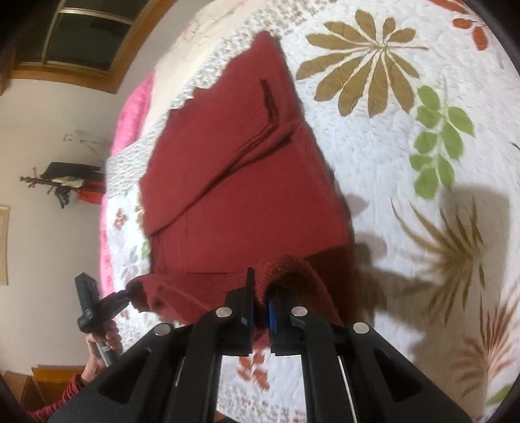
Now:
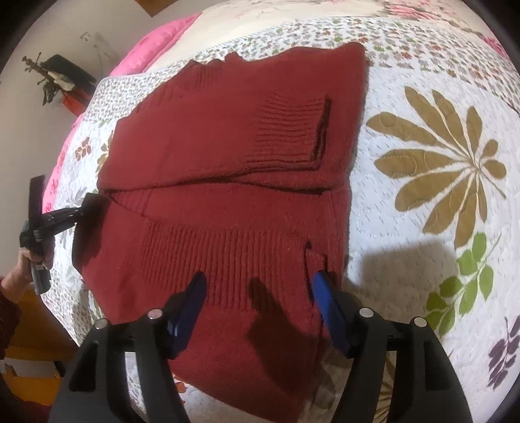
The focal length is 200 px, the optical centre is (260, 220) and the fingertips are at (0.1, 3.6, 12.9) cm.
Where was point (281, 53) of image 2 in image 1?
[226, 69]
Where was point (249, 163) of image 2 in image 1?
[239, 149]
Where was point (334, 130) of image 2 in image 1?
[278, 96]
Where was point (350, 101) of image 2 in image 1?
[277, 72]
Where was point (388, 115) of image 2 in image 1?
[305, 63]
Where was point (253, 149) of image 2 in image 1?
[237, 140]
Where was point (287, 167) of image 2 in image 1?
[261, 137]
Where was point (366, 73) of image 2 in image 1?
[279, 46]
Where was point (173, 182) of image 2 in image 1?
[198, 196]
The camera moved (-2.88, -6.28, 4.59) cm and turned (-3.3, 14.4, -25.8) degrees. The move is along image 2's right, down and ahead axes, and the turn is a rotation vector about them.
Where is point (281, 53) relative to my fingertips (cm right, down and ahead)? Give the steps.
In image 1: (226, 69)
Lens distortion: too large to triangulate
Depth by eye ≈ 19.4 cm
Right of the camera ≈ 2.9 cm
Down from the camera ≈ -21.9 cm
Offset = (right, down, depth) − fingertips = (2.9, -21.9, 19.4) − (0.1, 3.6, 12.9) = (2.8, -25.5, 6.5) cm
Between the fingers? no
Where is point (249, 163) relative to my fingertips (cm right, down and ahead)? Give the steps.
In image 1: (239, 149)
Lens distortion: small
Without the rotation = (239, 149) rotated by (3.3, -14.4, 25.8) degrees = (225, 119)
Disparity in y = 119 − 163 = -44 px
Pixels from centre = 119 − 220 = -101 px
Depth = (focal length × move down − pixels from centre × move ahead) ÷ disparity = (200 × (-6.28) − (-101) × 4.59) ÷ (-44) = (-1256 − (-463.59)) ÷ (-44) = -792.41 ÷ (-44) = 18.0 cm
Right of the camera = (x − centre x) × depth ÷ focal length = (249 − 260) × 18.0 ÷ 200 = -1.0 cm
Down from the camera = (y − centre y) × depth ÷ focal length = (163 − 220) × 18.0 ÷ 200 = -5.1 cm
Offset = (right, down, depth) − fingertips = (-1.0, -5.1, 18.0) − (0.1, 3.6, 12.9) = (-1.1, -8.7, 5.1) cm
Between the fingers? no
